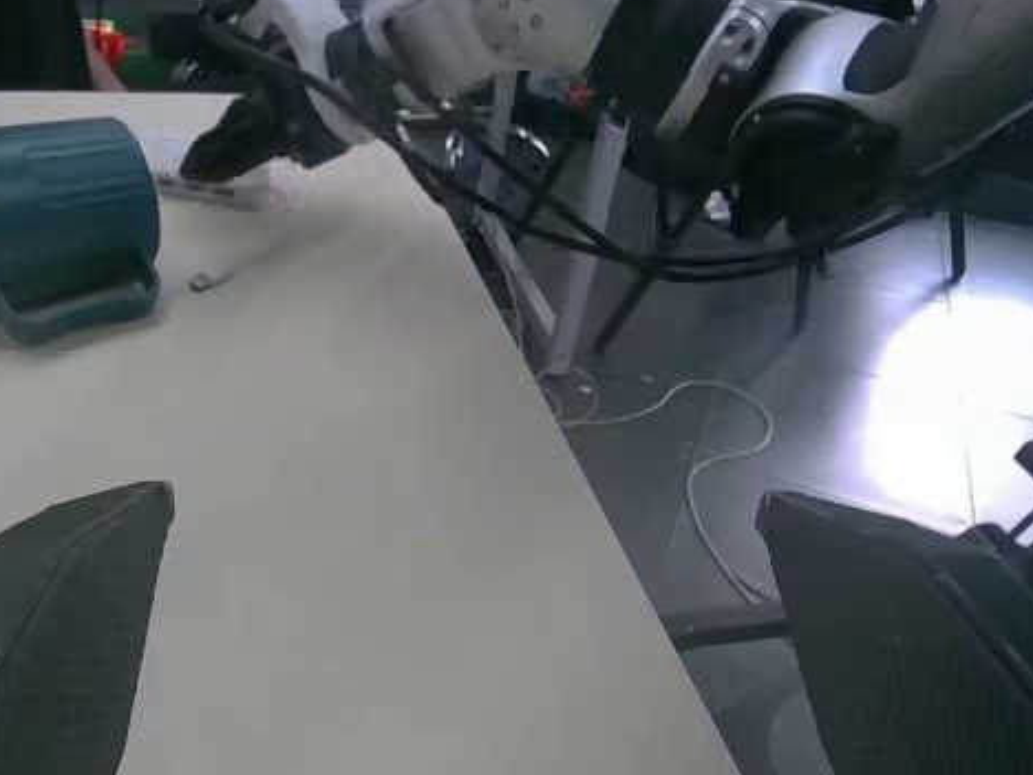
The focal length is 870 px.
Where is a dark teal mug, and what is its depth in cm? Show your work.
Location: (36, 215)
Edges: (24, 127), (42, 340)
Size in the image = sqrt((42 - 24)^2 + (340 - 127)^2) = 214 px
Actual size: about 9.9 cm
Depth = focal length * actual size / size in the image = 870 * 9.9 / 214 = 40.2 cm
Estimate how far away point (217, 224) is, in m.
0.523
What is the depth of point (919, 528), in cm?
8.2
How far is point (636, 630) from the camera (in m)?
0.305
